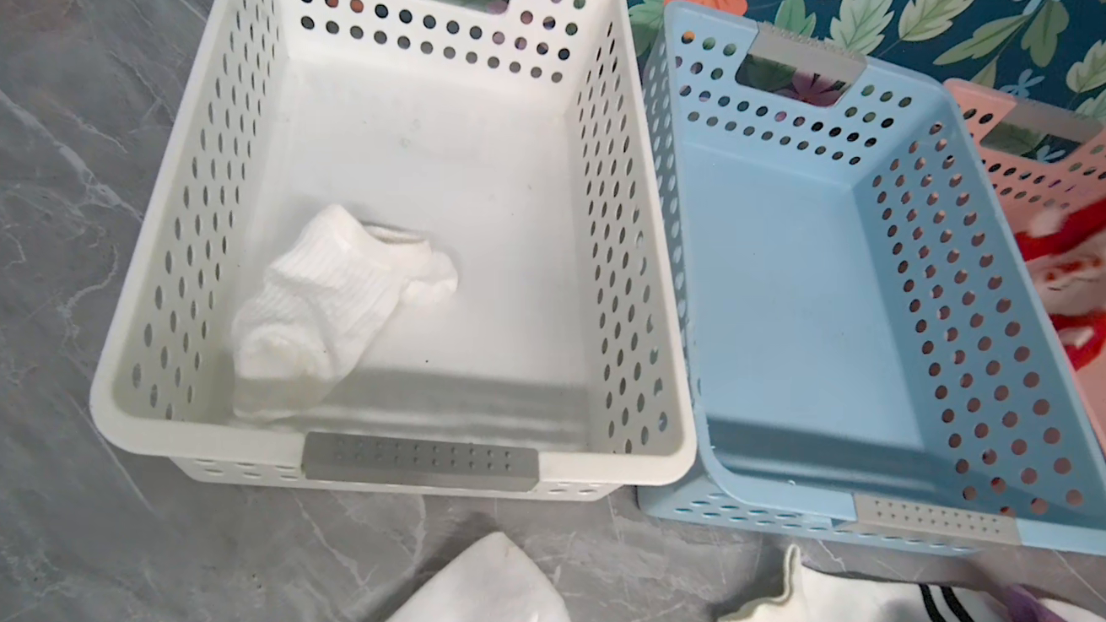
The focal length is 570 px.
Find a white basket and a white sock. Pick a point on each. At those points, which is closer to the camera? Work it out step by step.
White basket: at (460, 121), depth ≈ 36.9 cm
White sock: at (337, 286), depth ≈ 26.9 cm
Compare the depths: 26.9 < 36.9
Closer: white sock
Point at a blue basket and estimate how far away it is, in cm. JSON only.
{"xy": [893, 420], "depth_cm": 35.5}
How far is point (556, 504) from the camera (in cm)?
28.4
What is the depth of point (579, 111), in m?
0.375
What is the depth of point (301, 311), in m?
0.248
